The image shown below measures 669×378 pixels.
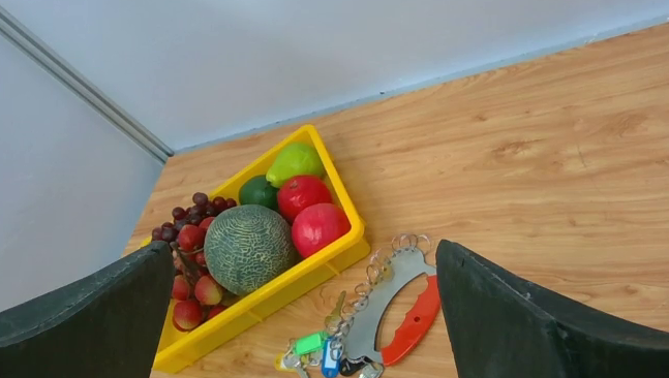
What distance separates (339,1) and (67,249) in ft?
2.239

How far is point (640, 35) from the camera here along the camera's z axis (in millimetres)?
555

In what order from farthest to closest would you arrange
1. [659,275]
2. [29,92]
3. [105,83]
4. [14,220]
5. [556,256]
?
1. [105,83]
2. [29,92]
3. [14,220]
4. [556,256]
5. [659,275]

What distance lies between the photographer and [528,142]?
1.792 ft

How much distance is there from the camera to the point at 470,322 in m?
0.080

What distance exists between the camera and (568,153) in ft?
1.680

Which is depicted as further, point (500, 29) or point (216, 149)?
point (216, 149)

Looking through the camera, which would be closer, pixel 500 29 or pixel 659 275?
pixel 659 275

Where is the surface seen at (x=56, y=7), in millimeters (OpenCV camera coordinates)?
(-490, -319, 748)

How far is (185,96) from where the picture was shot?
0.870 m

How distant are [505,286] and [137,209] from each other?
100.3 cm

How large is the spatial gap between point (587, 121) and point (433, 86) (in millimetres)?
230

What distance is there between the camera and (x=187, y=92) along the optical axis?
33.91 inches

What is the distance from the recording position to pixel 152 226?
879 mm

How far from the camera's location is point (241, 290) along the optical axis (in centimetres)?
54.9

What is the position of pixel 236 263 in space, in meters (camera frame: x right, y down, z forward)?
(-0.120, 0.091, 0.531)

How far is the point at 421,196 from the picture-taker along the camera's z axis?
0.580 metres

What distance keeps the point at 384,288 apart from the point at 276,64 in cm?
43.1

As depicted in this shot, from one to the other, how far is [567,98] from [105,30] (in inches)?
29.19

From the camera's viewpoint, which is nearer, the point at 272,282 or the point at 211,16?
the point at 272,282

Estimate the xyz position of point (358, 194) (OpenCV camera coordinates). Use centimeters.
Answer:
(3.2, 0.8, 63.8)

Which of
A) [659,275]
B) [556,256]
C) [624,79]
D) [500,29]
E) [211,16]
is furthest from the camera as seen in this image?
[211,16]

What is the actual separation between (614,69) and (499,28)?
0.497ft
